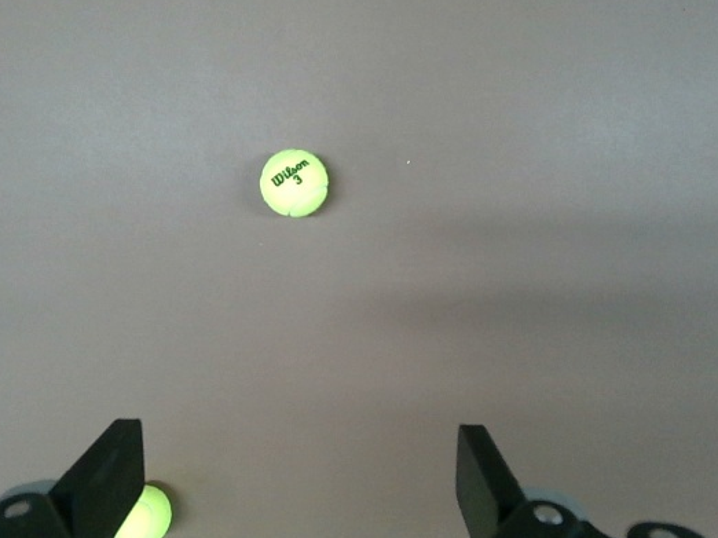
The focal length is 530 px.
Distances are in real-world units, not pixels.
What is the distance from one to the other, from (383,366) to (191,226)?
0.877 ft

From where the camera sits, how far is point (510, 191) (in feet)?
1.925

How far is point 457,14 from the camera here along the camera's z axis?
55.2 cm

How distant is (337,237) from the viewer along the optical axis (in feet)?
1.932

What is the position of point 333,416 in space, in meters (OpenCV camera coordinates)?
(-0.030, 0.171, 0.626)

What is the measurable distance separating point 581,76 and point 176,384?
56.3 cm

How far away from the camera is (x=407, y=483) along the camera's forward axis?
2.112ft

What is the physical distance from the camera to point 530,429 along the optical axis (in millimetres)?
636

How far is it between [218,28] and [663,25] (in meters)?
0.468

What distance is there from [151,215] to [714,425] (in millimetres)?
690

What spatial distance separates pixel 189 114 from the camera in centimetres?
56.0

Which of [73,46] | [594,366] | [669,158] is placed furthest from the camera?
[594,366]

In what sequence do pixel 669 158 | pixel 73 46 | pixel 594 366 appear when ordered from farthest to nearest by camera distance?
1. pixel 594 366
2. pixel 669 158
3. pixel 73 46

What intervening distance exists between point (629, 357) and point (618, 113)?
0.273m

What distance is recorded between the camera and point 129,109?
0.556 metres

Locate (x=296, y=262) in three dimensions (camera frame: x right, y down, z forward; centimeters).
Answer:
(-7.0, -0.8, 59.2)

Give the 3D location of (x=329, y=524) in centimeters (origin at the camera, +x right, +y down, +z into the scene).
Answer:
(-3.6, 30.9, 65.1)

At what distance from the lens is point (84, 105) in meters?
0.554

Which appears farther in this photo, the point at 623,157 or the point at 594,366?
the point at 594,366

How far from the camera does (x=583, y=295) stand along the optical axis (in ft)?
2.000

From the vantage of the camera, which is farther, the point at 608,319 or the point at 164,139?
the point at 608,319

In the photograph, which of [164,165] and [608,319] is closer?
[164,165]

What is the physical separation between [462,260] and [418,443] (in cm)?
22.2
